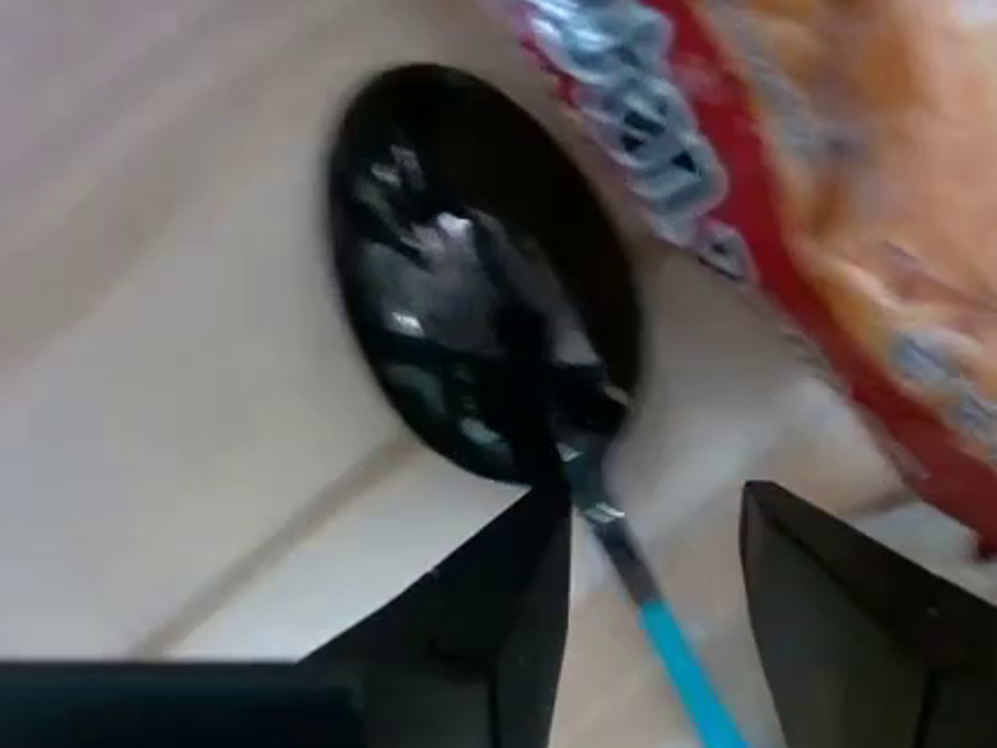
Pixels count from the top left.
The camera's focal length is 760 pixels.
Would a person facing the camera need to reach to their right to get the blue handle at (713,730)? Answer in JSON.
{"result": "no"}
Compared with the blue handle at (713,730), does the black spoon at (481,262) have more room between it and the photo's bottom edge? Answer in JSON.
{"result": "yes"}
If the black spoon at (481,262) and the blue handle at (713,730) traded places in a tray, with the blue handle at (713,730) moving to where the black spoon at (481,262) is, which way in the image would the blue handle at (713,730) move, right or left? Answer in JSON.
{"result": "left"}
